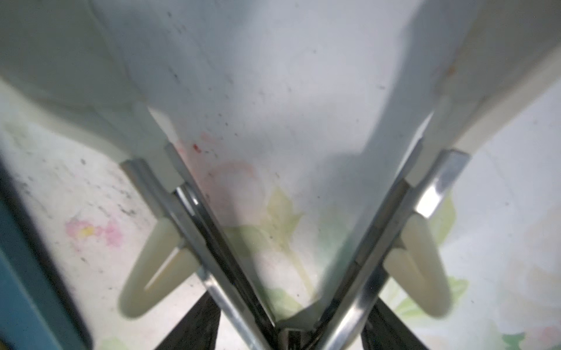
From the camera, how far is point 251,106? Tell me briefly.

Somewhere near 7.1 centimeters.

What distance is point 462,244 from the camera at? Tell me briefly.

Around 8.8 centimeters.

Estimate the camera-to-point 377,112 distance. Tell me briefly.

7.0 centimeters, roughly.

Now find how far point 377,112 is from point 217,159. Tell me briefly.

They're about 6.2 centimeters apart.

